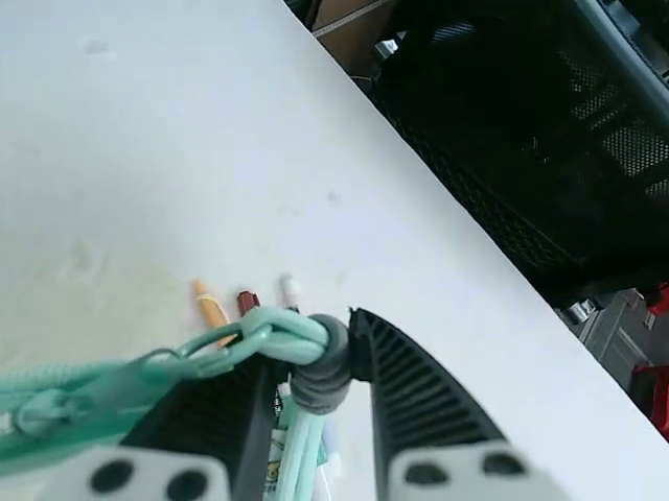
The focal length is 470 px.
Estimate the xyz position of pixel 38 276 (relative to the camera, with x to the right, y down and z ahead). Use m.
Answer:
(-0.190, 0.016, 0.294)

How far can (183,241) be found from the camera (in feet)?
1.14

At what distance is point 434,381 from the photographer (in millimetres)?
103

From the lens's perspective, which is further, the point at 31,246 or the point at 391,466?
the point at 31,246

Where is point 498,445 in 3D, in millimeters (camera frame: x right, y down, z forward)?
(27, 34, 83)

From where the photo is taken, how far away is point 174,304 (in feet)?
1.07

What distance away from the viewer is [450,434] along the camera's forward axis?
8.9cm

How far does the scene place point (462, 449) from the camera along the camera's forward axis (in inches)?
3.22

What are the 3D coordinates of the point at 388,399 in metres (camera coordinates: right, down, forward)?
(0.009, 0.031, 0.098)

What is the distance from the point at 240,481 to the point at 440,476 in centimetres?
3.4

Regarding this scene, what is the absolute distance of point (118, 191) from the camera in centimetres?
34.2

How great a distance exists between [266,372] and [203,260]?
254 mm

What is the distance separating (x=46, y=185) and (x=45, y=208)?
0.02m

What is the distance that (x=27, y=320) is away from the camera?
11.06 inches

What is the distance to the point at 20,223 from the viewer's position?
0.30 meters

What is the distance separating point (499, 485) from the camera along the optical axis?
0.241ft

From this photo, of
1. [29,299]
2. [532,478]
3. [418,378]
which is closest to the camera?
[532,478]

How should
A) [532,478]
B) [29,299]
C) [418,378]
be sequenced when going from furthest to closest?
[29,299], [418,378], [532,478]

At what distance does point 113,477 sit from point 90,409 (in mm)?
57

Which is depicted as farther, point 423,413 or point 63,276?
point 63,276

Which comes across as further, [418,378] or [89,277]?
[89,277]

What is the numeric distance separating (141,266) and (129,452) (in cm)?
26.9
